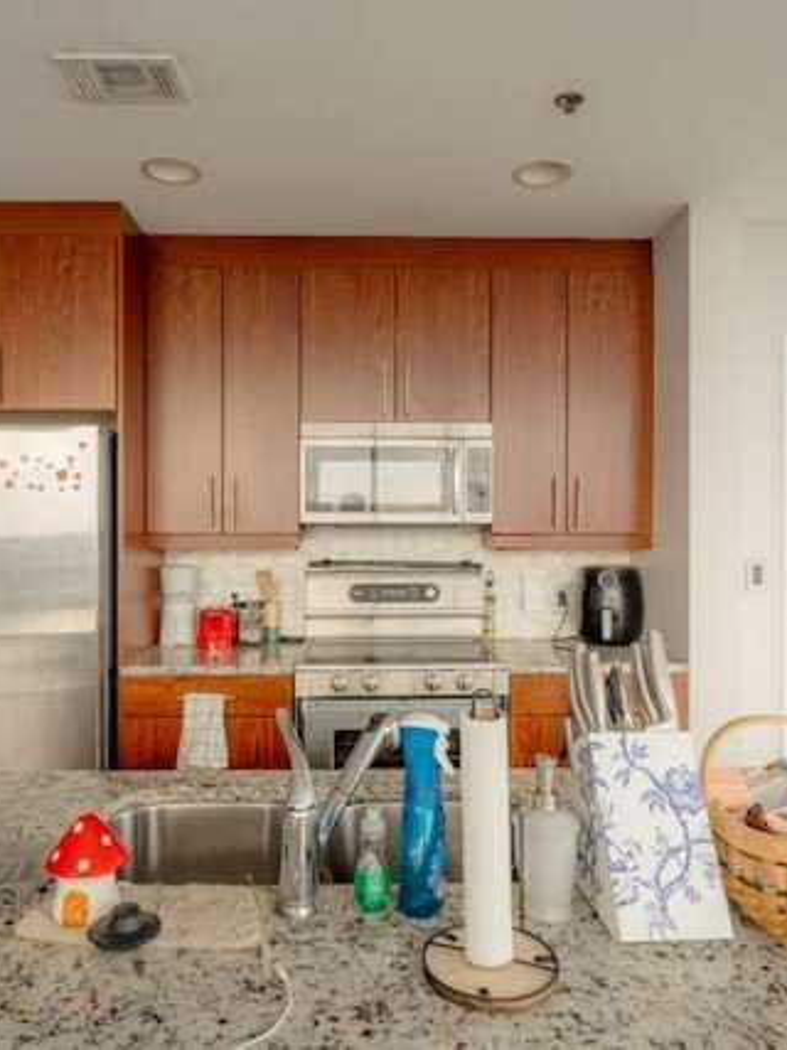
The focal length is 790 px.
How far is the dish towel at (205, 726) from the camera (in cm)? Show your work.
Edges: (202, 692), (203, 770)
Actual size ~ 26.7 cm
Size in pixels = sqrt((203 - 202)**2 + (770 - 692)**2) = 78 px
Distance from the camera = focal length * actual size / size in pixels = 790 * 26.7 / 78 = 270.4 cm
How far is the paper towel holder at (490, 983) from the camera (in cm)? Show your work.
Edges: (422, 971), (560, 969)
Actual size ~ 15.3 cm
Size in pixels = sqrt((560 - 422)**2 + (971 - 969)**2) = 138 px
Distance from the camera = focal length * actual size / size in pixels = 790 * 15.3 / 138 = 87.6 cm
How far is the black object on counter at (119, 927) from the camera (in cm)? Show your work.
Edges: (88, 928), (161, 928)
Actual size ~ 9.0 cm
Size in pixels = 161 - 88 = 73 px
Distance from the camera = focal length * actual size / size in pixels = 790 * 9.0 / 73 = 97.4 cm
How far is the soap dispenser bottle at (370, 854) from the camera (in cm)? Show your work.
Edges: (372, 807), (372, 915)
Actual size ~ 14.4 cm
Size in pixels = 915 - 807 = 108 px
Distance from the camera = focal length * actual size / size in pixels = 790 * 14.4 / 108 = 105.3 cm
